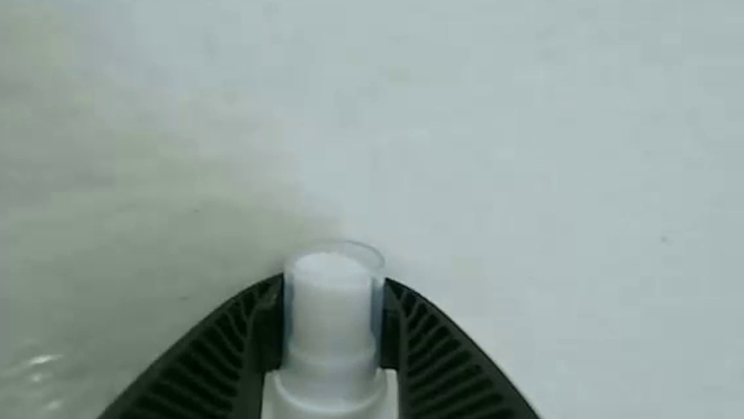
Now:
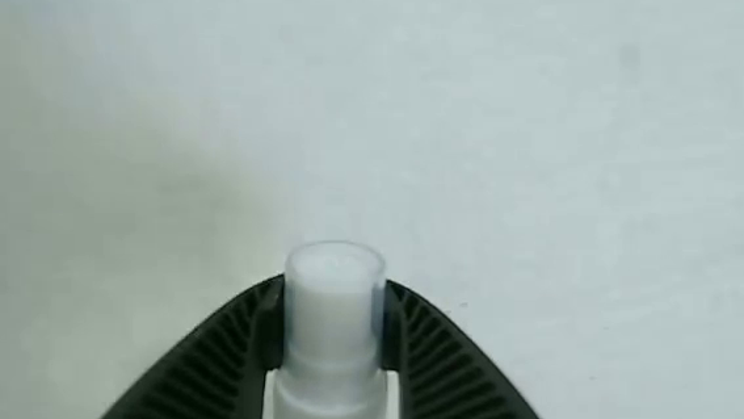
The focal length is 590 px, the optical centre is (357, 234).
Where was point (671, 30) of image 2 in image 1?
out of view
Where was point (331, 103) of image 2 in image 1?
out of view
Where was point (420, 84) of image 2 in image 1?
out of view
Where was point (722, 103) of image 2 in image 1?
out of view
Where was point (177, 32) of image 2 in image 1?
out of view
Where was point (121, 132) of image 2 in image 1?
out of view
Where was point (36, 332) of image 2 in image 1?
out of view
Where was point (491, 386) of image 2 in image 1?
on the gripper
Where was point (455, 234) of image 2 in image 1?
out of view
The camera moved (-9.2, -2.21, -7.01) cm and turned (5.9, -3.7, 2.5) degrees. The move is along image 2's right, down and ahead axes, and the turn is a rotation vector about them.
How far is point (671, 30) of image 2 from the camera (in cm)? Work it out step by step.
In image 1: out of view, so can't triangulate
Depth ≈ 15.5 cm
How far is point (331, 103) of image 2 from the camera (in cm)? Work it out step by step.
In image 1: out of view, so can't triangulate
Depth ≈ 15.8 cm
